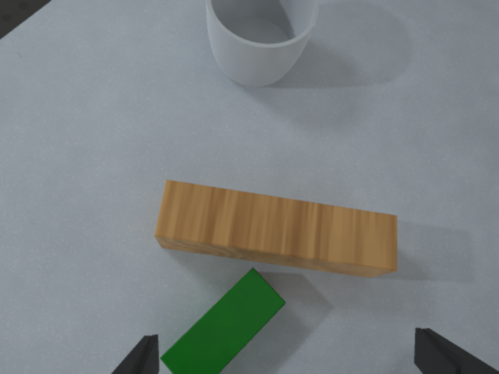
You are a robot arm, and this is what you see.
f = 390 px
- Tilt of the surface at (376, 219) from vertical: 90°
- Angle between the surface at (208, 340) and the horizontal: 0°
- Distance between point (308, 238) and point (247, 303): 5.0 centimeters
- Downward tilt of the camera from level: 70°
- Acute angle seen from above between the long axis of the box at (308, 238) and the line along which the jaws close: 9°
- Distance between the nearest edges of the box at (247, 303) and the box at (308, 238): 0.6 centimeters
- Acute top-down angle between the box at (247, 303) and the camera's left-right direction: 44°
